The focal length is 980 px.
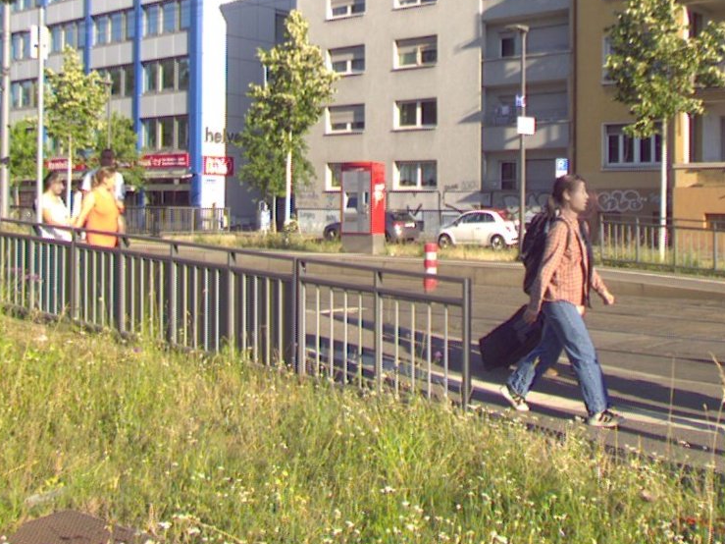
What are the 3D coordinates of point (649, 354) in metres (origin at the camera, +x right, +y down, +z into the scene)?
(2.68, 0.74, 9.46)

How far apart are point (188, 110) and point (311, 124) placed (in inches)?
1184

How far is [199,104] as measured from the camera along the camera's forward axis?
176 ft

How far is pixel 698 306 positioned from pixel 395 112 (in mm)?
32394

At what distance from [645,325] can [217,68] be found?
45.9 meters

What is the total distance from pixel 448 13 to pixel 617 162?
10.2 meters

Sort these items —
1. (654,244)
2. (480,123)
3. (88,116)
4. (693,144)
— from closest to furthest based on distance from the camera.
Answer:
(654,244)
(88,116)
(693,144)
(480,123)

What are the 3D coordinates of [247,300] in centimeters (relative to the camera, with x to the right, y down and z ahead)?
(-87, 20, 736)

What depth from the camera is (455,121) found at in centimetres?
4303

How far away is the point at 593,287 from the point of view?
6.61 m

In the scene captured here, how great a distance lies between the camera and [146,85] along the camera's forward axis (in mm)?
57199

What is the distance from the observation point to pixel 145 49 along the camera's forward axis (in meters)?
56.2

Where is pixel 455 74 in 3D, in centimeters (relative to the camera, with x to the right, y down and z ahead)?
(408, -846, 4280)

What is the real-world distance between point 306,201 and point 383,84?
23.6 ft

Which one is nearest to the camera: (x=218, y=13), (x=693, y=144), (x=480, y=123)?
(x=693, y=144)

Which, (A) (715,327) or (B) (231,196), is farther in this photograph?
(B) (231,196)

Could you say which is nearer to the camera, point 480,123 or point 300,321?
point 300,321

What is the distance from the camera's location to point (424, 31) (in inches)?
1726

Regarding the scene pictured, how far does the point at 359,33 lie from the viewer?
152 ft

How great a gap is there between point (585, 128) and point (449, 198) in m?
6.92

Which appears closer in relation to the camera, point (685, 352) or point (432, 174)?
point (685, 352)

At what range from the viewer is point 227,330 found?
7.55 meters

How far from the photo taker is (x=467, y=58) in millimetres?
42361
